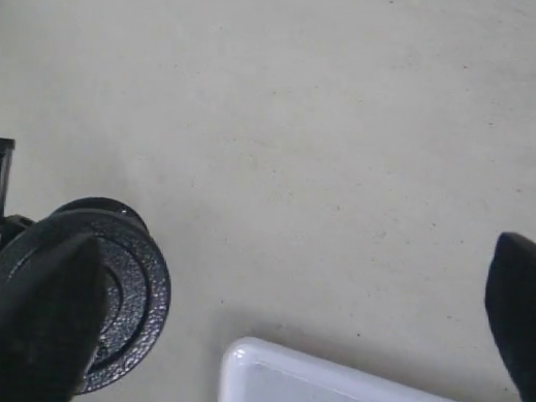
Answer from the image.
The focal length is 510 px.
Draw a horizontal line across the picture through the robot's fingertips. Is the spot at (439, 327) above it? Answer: No.
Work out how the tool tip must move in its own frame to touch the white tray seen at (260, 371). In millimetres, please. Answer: About 24 mm to the left, 221 mm down and 188 mm forward.
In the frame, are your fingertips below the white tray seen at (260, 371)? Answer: No.
